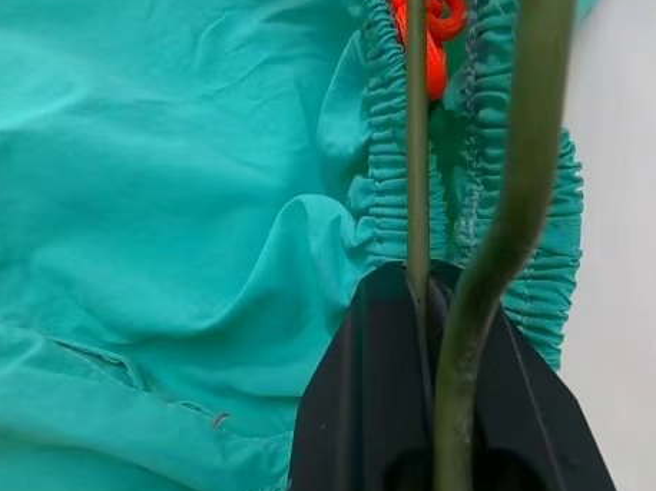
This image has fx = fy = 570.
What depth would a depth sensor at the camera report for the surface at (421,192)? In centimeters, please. 9.2 centimetres
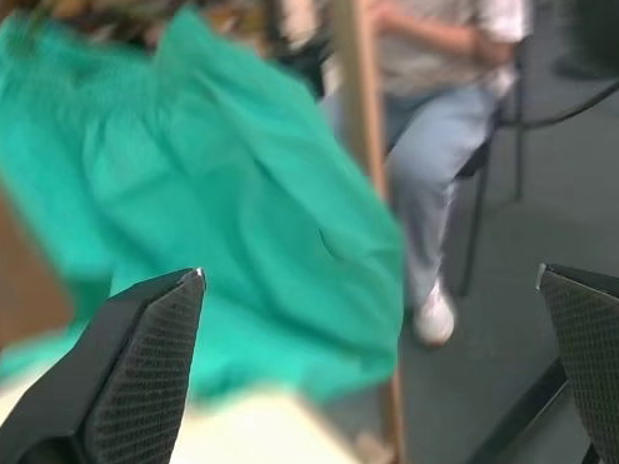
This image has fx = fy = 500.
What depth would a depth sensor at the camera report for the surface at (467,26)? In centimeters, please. 98.1 centimetres
